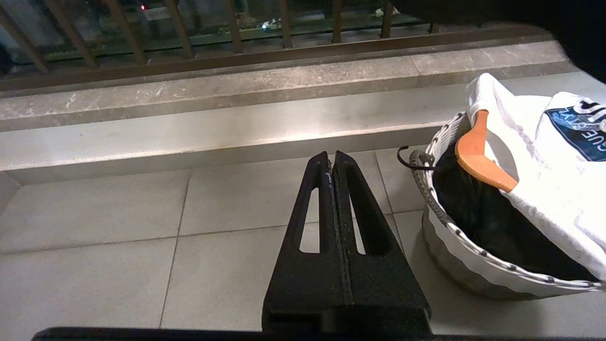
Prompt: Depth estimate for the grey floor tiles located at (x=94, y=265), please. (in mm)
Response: ~831 millimetres.

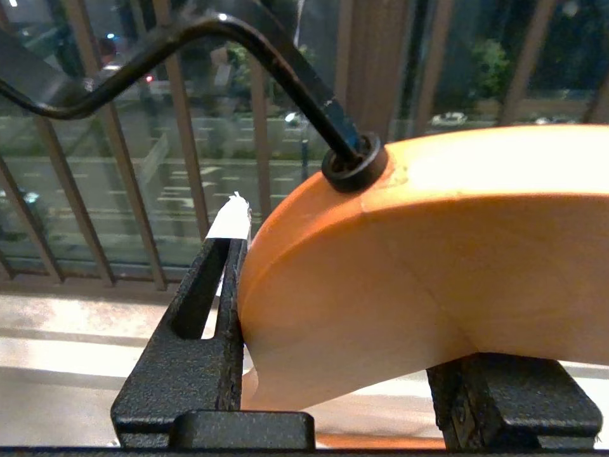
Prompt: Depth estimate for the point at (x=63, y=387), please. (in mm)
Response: ~1114 millimetres.

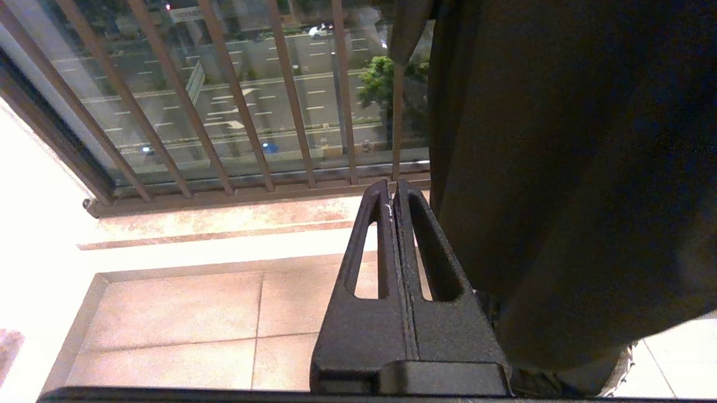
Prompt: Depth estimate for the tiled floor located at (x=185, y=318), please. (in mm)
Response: ~1248 millimetres.

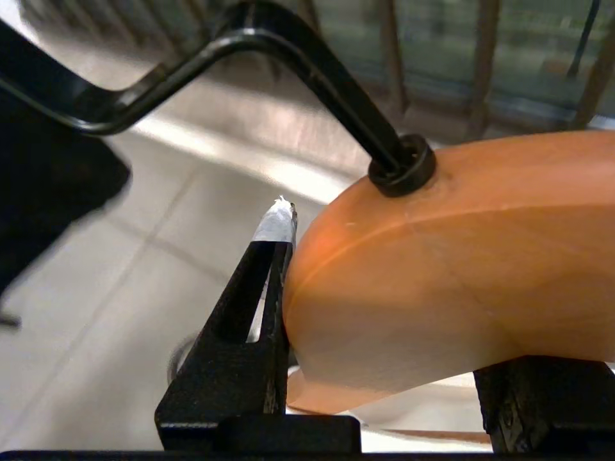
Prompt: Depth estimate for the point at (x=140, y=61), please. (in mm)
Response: ~990 millimetres.

